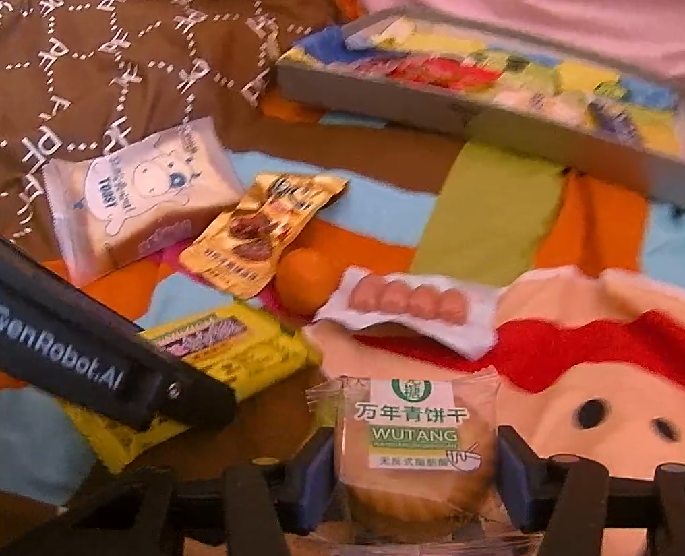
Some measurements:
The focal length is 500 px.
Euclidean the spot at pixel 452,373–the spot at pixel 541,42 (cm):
44
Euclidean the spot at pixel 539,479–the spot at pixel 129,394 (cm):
9
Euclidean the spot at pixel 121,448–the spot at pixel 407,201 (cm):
23
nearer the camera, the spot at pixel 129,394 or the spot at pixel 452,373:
spot at pixel 129,394
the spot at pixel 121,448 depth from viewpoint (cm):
15
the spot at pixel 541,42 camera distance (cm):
49
